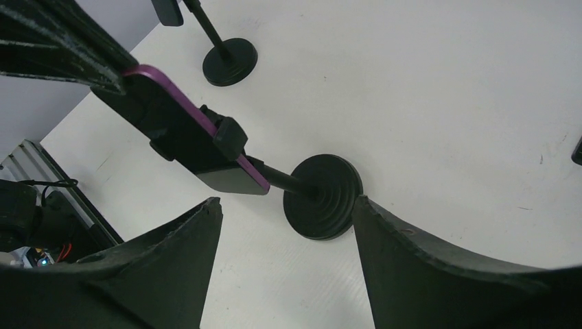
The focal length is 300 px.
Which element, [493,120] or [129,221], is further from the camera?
[129,221]

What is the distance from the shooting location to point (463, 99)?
409mm

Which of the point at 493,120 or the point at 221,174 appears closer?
the point at 221,174

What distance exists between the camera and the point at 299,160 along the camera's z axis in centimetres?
44.3

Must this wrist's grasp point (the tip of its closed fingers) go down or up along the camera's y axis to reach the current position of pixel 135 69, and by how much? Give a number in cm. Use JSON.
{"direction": "up", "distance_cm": 7.3}

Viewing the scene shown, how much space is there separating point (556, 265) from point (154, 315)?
0.39 meters

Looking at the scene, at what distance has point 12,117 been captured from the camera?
0.61 m

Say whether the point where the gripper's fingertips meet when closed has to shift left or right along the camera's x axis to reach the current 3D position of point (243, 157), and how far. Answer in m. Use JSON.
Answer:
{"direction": "left", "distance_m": 0.035}

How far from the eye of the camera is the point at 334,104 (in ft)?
1.54

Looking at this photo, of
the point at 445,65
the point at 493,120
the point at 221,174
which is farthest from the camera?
the point at 445,65

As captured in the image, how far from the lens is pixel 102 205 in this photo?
1.690 feet

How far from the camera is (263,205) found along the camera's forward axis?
42.7 centimetres

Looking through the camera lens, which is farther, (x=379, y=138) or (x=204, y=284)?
(x=379, y=138)

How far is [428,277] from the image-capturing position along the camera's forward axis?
7.1 centimetres

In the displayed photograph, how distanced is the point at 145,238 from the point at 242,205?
34.8 cm

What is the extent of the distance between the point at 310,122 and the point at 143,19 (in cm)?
54.8

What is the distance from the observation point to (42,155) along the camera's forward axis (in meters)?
0.60

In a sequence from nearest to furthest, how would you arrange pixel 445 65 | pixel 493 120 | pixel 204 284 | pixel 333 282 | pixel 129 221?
1. pixel 204 284
2. pixel 333 282
3. pixel 493 120
4. pixel 445 65
5. pixel 129 221

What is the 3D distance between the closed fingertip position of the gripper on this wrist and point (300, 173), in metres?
0.27

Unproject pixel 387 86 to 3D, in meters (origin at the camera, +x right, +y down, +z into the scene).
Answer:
(0.148, -0.124, 0.455)

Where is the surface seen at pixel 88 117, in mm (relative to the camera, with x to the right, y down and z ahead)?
(-437, -107, 634)

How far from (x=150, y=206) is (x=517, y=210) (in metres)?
0.51

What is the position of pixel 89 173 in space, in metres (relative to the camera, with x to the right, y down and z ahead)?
(-0.383, 0.013, 0.557)

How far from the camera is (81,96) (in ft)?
2.27

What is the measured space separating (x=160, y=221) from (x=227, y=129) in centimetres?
32.5

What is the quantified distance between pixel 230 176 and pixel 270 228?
7.29 inches

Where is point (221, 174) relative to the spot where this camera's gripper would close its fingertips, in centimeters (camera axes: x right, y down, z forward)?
(-5.6, -1.2, 9.4)
